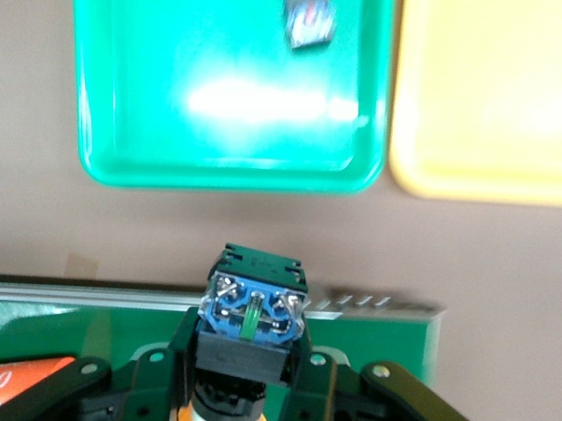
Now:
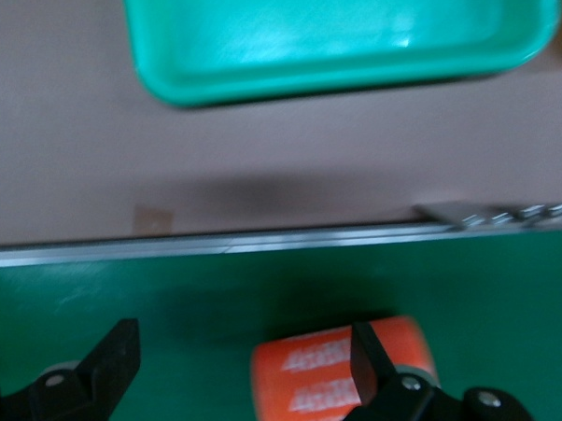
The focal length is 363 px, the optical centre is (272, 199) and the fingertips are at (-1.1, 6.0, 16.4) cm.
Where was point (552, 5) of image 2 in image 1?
[379, 154]
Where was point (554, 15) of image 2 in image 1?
[380, 162]
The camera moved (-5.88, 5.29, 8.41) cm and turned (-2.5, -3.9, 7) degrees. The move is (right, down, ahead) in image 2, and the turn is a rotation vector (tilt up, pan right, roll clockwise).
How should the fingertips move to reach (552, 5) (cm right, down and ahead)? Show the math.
Match in image 1: (379, 154)
Lens distortion: small
Corrected for the turn = (379, 154) rotated by (2.5, 3.9, -7) degrees = (400, 122)
Shift in x = 400 - 552 = -152 px
Pixels from centre = 400 - 272 = 128 px
Depth = (focal length × move right - pixels from centre × move ahead) / shift = (363 × (-5.88) - 128 × 8.41) / (-152) = (-2134.44 - 1076.48) / (-152) = -3210.92 / (-152) = 21.1 cm
Right of the camera ≈ 16.4 cm
Down from the camera ≈ -11.4 cm
From the fingertips = (right, down, depth) - fingertips = (16.4, -11.4, 21.1) - (-1.1, 6.0, 16.4) = (17.5, -17.4, 4.7) cm
Between the fingers? no
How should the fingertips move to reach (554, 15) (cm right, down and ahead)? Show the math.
Match in image 1: (380, 162)
Lens distortion: small
Corrected for the turn = (380, 162) rotated by (2.5, 3.9, -7) degrees = (402, 130)
Shift in x = 402 - 554 = -152 px
Pixels from centre = 402 - 272 = 130 px
Depth = (focal length × move right - pixels from centre × move ahead) / shift = (363 × (-5.88) - 130 × 8.41) / (-152) = (-2134.44 - 1093.3) / (-152) = -3227.74 / (-152) = 21.2 cm
Right of the camera ≈ 16.7 cm
Down from the camera ≈ -10.9 cm
From the fingertips = (right, down, depth) - fingertips = (16.7, -10.9, 21.2) - (-1.1, 6.0, 16.4) = (17.8, -16.9, 4.8) cm
Between the fingers? no
